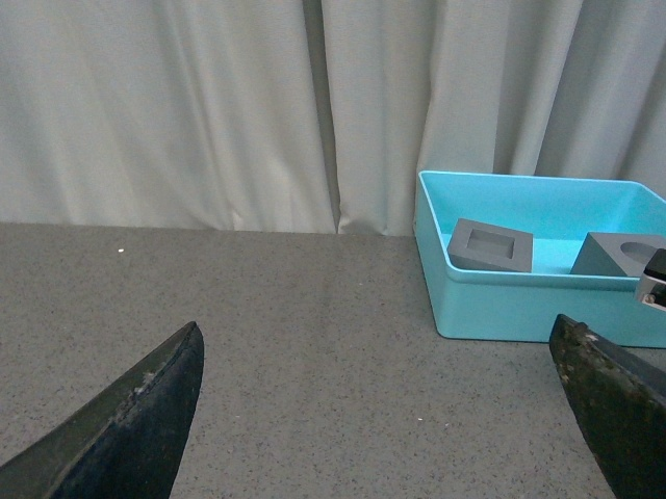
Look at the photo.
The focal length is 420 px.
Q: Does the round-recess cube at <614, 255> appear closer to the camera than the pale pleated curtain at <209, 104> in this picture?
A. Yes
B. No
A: A.
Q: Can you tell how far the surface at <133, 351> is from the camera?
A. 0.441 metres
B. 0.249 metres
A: A.
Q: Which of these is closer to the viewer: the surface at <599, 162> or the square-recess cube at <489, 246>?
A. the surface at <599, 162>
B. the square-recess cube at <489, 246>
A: B.
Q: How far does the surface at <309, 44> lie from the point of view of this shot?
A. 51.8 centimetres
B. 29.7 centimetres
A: A.
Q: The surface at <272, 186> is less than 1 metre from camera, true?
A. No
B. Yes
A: B.
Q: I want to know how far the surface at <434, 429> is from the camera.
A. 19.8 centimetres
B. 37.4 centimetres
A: B.
